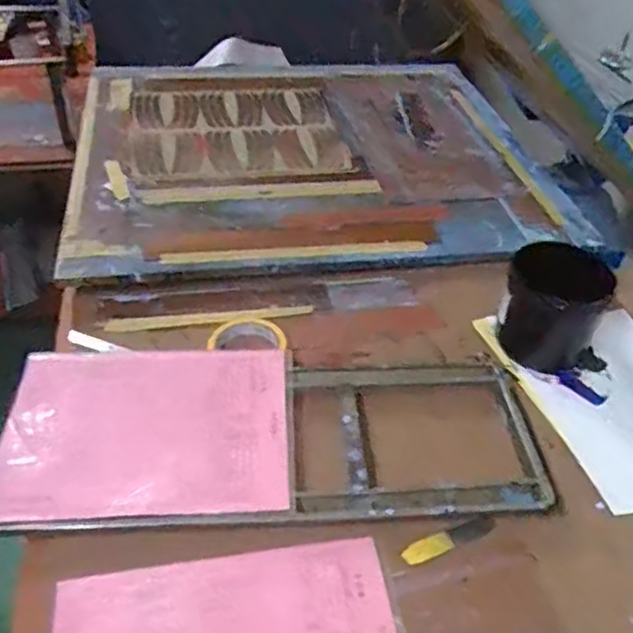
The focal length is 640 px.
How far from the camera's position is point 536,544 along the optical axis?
629 millimetres

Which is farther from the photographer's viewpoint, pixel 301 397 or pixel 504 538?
pixel 301 397

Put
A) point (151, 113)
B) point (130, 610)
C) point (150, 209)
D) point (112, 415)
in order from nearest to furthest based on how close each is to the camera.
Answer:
point (130, 610) → point (112, 415) → point (150, 209) → point (151, 113)

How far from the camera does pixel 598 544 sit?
25.01 inches

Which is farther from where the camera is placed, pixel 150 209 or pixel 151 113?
pixel 151 113

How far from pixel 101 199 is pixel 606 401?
77.8 centimetres

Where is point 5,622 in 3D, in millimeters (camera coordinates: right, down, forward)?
(-277, 272, 572)

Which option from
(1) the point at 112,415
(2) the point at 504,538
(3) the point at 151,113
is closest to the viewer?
(2) the point at 504,538

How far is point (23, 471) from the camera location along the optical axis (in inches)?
25.75

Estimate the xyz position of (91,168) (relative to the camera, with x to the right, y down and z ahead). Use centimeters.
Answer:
(-37.8, -24.9, 108.3)

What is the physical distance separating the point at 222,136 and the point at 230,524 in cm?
79.1

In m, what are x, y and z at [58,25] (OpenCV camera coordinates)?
(-0.756, -0.852, 1.881)

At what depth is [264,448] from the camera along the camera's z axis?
26.72 inches

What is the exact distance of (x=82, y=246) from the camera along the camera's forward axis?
0.885m

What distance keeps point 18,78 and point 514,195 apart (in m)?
1.374

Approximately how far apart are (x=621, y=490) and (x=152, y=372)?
0.536 m

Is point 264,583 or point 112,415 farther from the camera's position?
point 112,415

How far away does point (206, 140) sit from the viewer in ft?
4.037

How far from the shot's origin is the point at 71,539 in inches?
24.18

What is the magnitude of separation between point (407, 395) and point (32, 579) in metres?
0.428

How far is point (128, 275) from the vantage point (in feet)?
2.900

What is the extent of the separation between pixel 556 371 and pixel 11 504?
2.123 ft

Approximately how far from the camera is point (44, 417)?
0.698 metres
